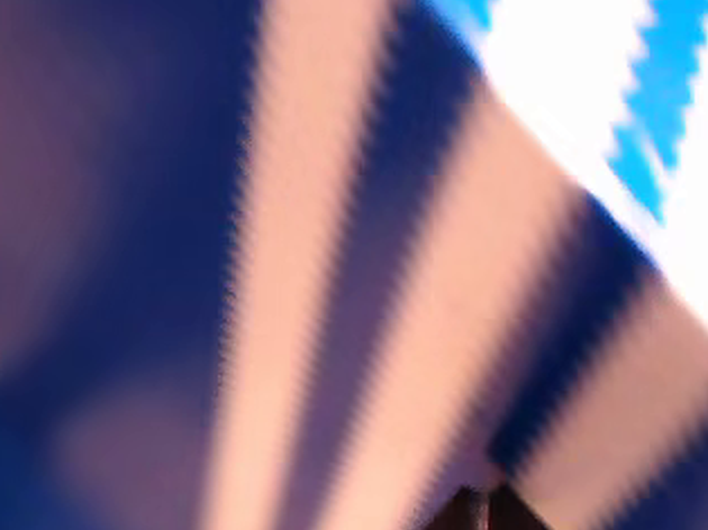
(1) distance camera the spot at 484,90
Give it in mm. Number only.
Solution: 105
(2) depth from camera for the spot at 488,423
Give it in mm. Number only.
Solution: 132
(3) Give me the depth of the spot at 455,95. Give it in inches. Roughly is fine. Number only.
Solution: 4
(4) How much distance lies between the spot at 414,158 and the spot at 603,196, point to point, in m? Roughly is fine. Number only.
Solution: 0.02
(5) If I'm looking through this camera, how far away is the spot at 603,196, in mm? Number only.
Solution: 104
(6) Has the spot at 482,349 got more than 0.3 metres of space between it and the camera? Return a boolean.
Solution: False
